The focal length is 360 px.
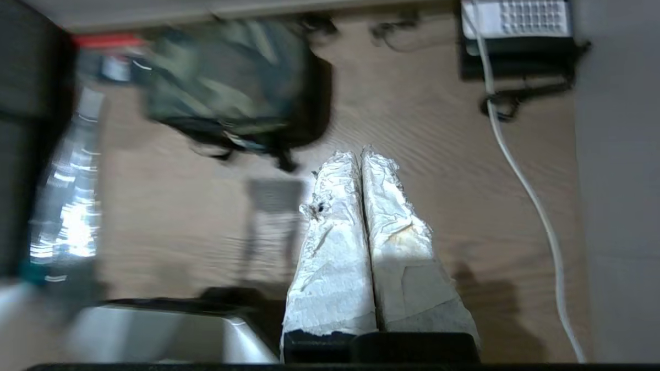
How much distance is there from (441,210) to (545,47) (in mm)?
362

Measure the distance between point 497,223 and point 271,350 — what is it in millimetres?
482

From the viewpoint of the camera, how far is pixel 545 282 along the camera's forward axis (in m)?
0.664

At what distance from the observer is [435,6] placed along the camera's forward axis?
753 mm

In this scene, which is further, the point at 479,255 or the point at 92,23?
the point at 92,23

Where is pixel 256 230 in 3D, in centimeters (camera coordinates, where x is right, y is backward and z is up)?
(-16.0, -77.7, -9.8)

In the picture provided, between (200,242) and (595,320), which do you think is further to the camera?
(200,242)

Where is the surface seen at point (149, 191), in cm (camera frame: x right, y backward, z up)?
(-42.6, -83.5, -1.5)

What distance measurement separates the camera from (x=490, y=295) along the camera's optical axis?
0.679m

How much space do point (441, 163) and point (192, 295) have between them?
607mm

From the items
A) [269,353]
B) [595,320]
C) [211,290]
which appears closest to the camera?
[269,353]

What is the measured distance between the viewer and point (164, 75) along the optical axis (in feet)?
2.182

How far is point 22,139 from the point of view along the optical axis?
77.7 cm

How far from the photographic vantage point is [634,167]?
0.532m

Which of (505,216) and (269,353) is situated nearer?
(269,353)

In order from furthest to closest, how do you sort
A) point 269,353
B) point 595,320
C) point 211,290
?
1. point 211,290
2. point 595,320
3. point 269,353

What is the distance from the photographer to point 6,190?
74.4 cm

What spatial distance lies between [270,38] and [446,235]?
1.659 feet

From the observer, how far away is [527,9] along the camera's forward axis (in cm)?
70.2

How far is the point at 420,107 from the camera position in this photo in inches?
29.81

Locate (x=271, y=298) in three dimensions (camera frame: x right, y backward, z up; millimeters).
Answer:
(-125, -749, -238)

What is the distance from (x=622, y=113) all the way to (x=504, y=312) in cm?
39.4

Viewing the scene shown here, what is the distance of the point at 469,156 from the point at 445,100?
130 millimetres
